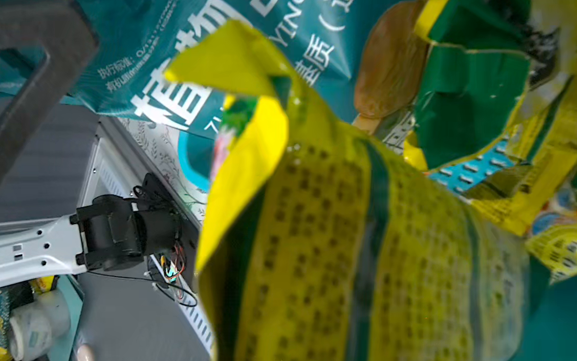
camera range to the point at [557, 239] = 7.7 inches.
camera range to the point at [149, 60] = 6.2 inches.
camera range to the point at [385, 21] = 6.0 inches.
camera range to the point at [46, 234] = 15.4 inches.
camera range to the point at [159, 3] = 6.7 inches.
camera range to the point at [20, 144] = 4.0 inches.
